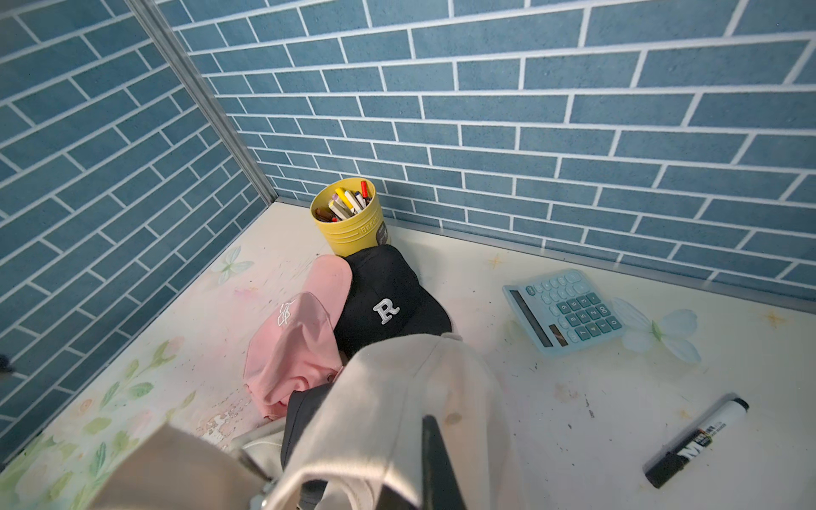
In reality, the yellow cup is 11.0 cm wide.
